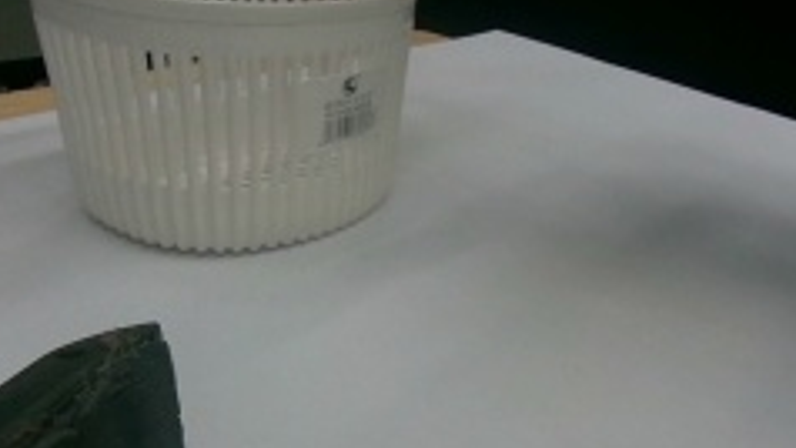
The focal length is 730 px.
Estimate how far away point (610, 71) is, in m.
0.638
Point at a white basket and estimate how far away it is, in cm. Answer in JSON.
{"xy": [229, 71], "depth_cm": 25.6}
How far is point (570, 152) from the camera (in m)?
0.460
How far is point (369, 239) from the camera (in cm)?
33.4
